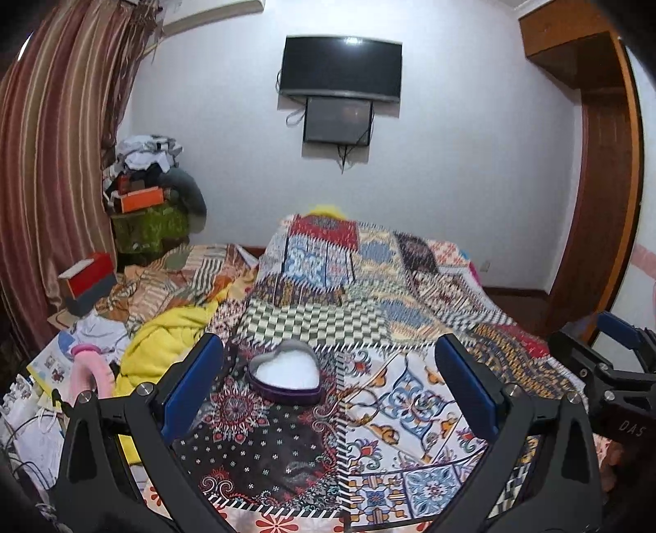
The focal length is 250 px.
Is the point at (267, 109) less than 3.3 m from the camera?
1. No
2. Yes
2

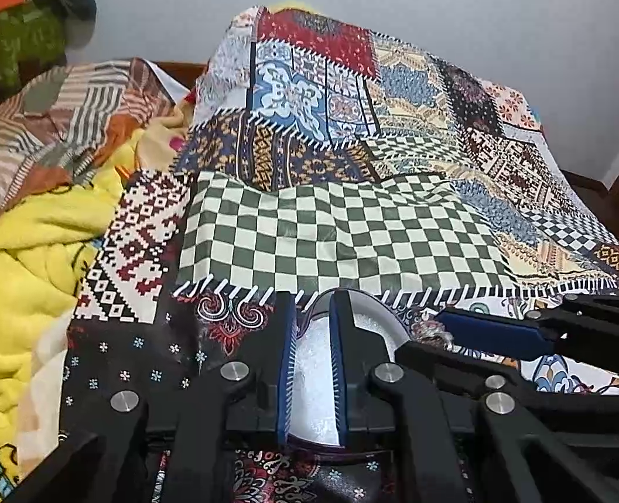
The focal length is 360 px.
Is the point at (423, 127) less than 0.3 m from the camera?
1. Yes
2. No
2

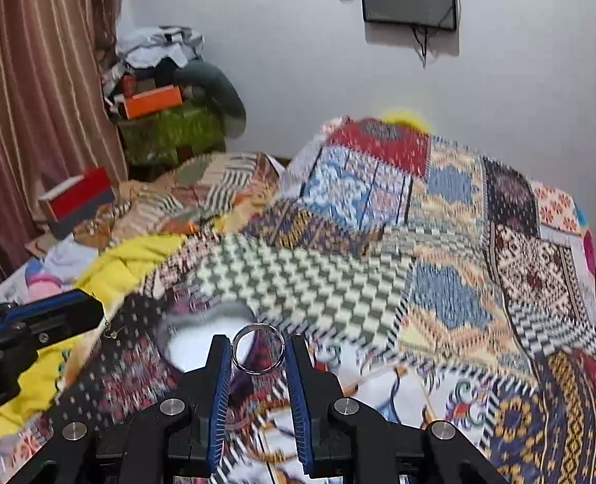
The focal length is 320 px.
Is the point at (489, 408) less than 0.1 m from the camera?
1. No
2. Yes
1

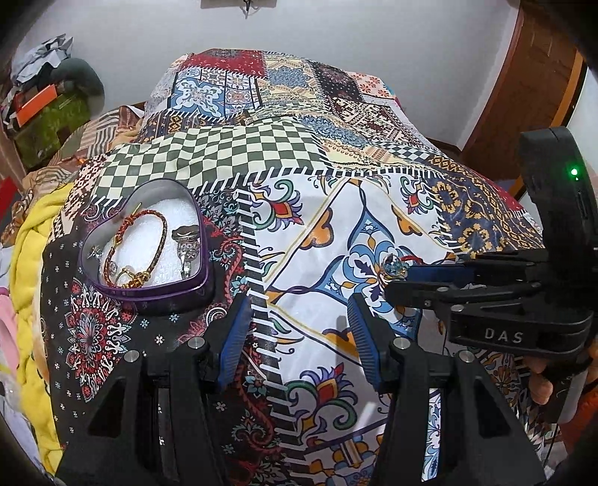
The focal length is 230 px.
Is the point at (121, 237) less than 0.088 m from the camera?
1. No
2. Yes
1

